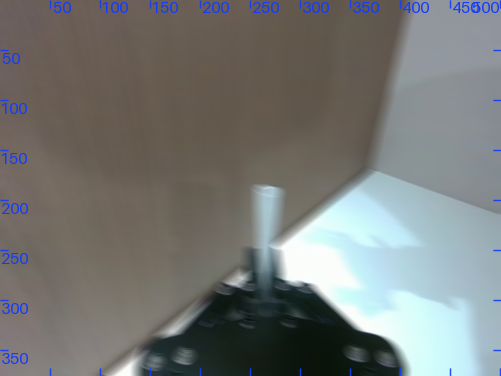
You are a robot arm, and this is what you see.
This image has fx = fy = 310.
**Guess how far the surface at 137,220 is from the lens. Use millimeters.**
292 mm

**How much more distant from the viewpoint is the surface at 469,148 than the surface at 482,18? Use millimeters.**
88 mm

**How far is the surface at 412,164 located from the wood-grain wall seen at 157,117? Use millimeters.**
625 mm

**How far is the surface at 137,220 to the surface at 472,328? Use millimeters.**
440 mm

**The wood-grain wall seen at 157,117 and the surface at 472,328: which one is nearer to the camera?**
the wood-grain wall seen at 157,117

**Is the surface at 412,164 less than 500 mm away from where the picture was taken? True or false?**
false

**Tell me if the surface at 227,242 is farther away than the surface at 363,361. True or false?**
true

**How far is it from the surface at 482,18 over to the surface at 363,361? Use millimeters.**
659 mm

